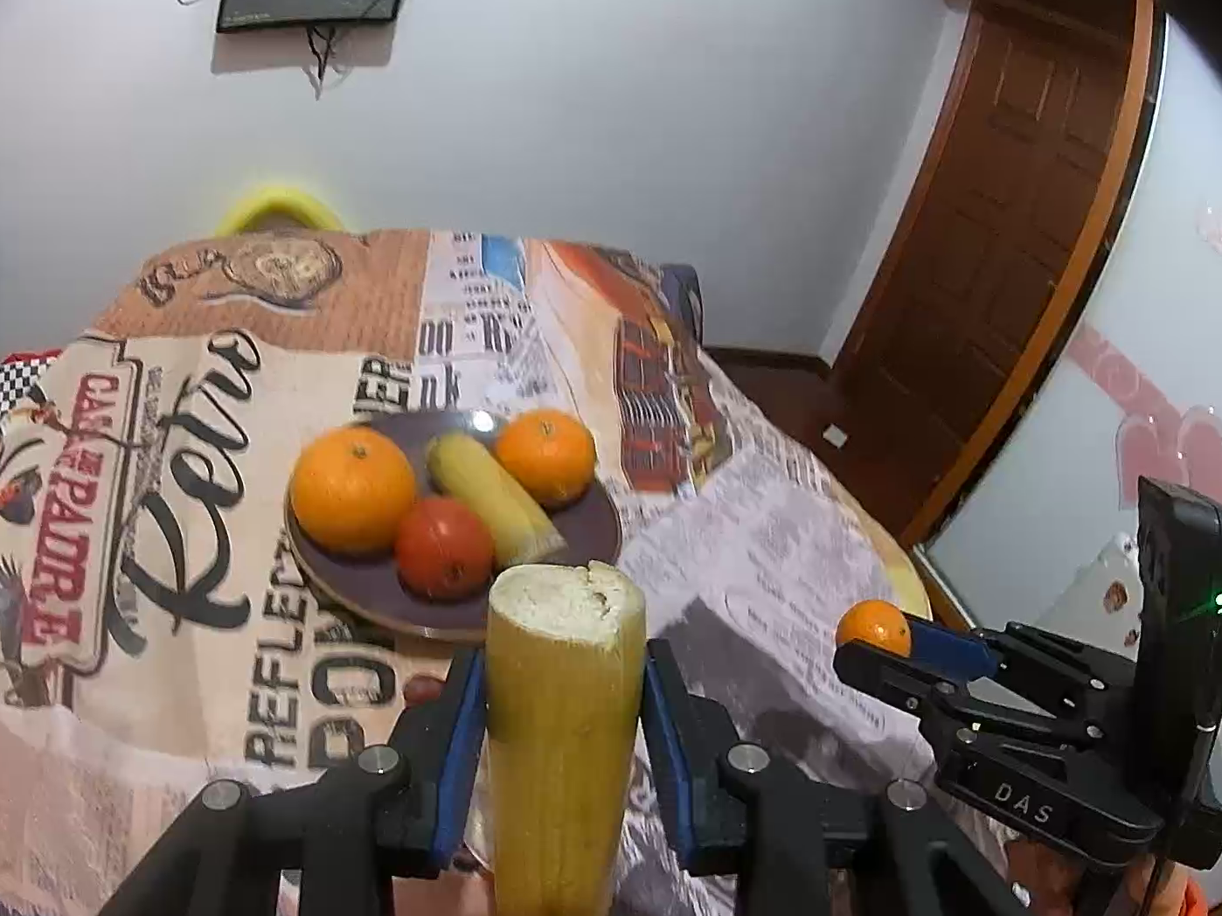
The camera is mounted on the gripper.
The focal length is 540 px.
Which side of the large orange near (353, 482) would you tap to send it away from the middle of the picture, right or left? Format: JSON

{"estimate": "right"}

Which side edge, right or left, could the large orange near (353, 482) reach with the shorter sideways trip? Format: JSON

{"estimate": "left"}

